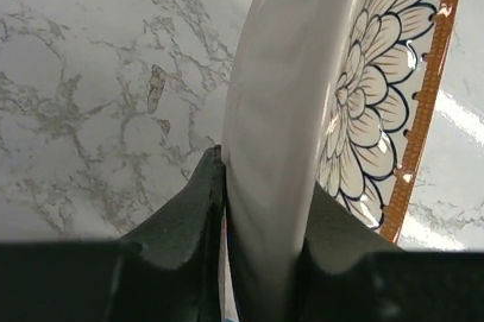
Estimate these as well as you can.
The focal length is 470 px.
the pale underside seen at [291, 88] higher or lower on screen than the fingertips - higher
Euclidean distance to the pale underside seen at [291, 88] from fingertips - 2.9 inches
